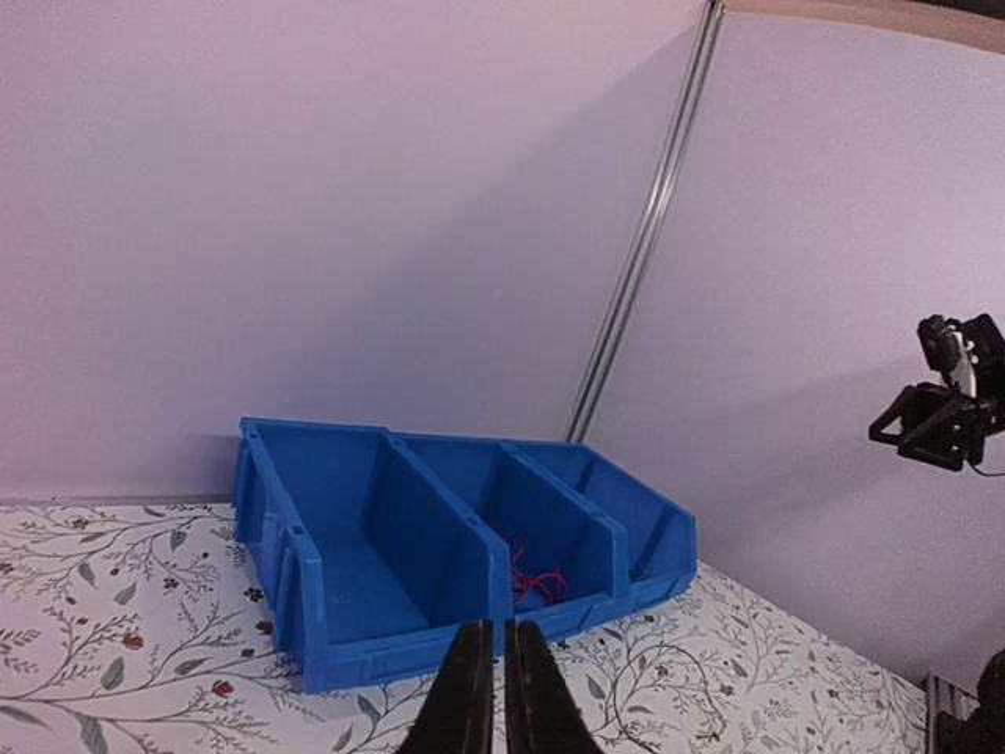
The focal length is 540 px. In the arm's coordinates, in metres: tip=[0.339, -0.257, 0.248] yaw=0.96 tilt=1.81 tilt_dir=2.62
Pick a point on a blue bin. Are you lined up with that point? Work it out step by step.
Blue bin: at (379, 533)
Where the gripper would land if lowered vertically: below the image
Gap right in the image ≈ -0.051 m
Gap up in the image ≈ 0.380 m
Image right, in the arm's axes = (cos(yaw), sin(yaw)) = (cos(0.96), sin(0.96)) = (0.574, 0.819)
Image up, in the arm's axes = (-sin(yaw), cos(yaw)) = (-0.819, 0.574)
Move = gap right × image right + gap up × image up = -0.051 × (0.574, 0.819) + 0.380 × (-0.819, 0.574) = (-0.340, 0.176) m
Target = tip + move = (0.339, -0.257) + (-0.340, 0.176) = (-0.001, -0.081) m
Distance to move = √((-0.340)² + 0.176²) = 0.383 m
Lined up (within 0.02 m)? 0.383 ≥ 0.02, so no
